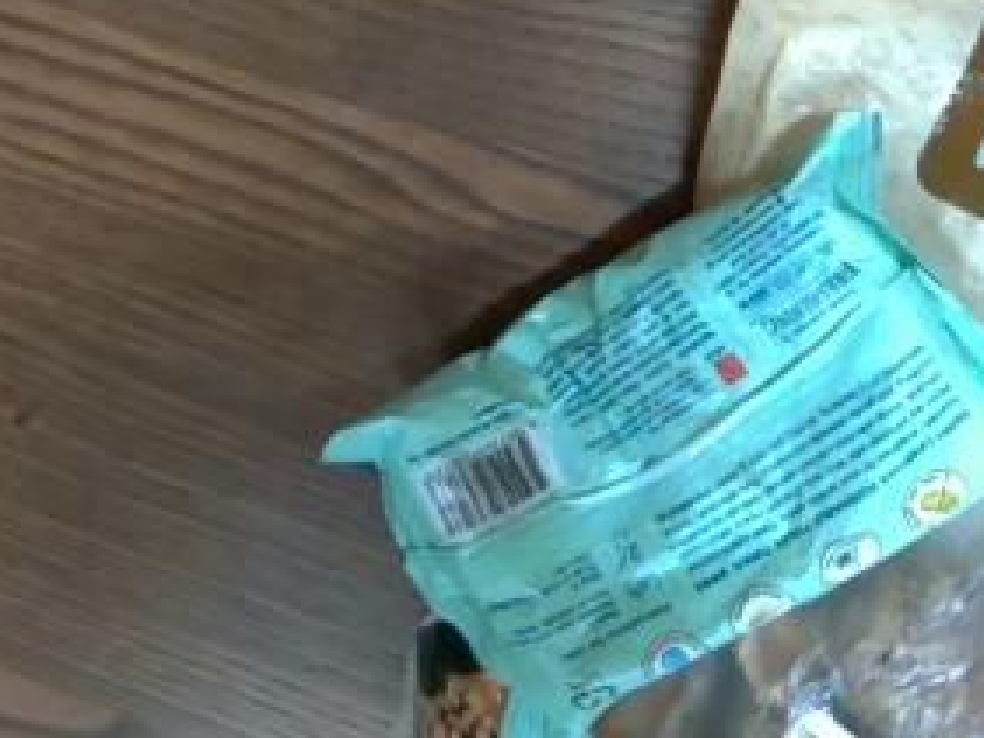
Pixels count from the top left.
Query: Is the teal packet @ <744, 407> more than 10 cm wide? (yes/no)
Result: no
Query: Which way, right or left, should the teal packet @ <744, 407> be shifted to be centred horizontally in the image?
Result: left
